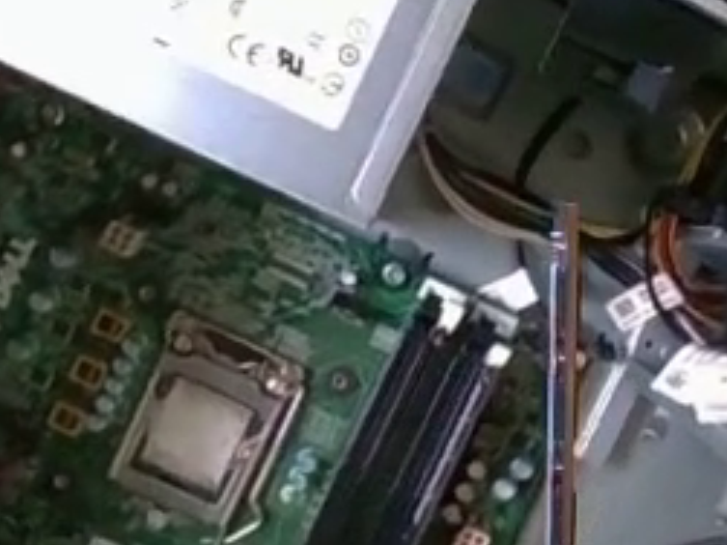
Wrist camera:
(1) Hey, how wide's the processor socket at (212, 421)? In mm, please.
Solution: Looks like 49 mm.
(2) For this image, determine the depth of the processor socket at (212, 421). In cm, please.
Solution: 40.8 cm or so.
